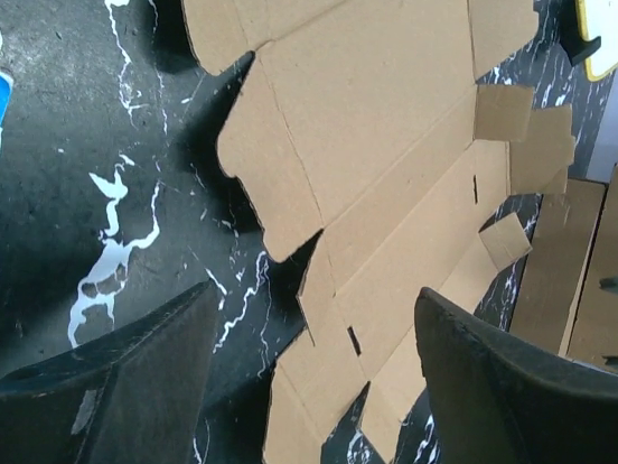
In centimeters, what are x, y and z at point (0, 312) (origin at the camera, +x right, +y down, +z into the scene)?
(-9.3, 2.4, 13.3)

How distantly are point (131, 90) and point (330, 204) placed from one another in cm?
11.5

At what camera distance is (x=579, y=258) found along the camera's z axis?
19.70 inches

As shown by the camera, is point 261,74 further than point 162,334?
Yes

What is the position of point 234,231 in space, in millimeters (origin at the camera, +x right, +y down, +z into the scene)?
(-32, 0, 192)

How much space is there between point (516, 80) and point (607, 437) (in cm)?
39.4

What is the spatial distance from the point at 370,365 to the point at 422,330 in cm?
18.9

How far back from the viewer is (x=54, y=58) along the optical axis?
12.8 cm

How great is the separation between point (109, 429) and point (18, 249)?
0.285 ft

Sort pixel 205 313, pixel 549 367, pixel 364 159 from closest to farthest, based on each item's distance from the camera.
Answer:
pixel 549 367
pixel 205 313
pixel 364 159

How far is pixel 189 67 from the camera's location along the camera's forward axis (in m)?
0.160

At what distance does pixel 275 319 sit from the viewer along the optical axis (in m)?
0.225

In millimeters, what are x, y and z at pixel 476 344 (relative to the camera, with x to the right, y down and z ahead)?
(35, 24, 90)

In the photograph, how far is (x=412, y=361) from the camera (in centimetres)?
34.0

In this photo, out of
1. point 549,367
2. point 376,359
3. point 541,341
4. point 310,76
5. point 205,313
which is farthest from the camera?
point 541,341

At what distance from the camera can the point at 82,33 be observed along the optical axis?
13.2 centimetres

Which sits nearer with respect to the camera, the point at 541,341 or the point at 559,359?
the point at 559,359

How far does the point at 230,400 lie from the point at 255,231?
0.279 feet

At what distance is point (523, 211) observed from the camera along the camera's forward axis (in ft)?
1.579

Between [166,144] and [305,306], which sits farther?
[305,306]

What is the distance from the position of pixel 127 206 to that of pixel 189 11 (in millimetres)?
68

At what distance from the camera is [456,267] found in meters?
0.376

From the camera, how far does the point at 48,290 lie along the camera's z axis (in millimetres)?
142
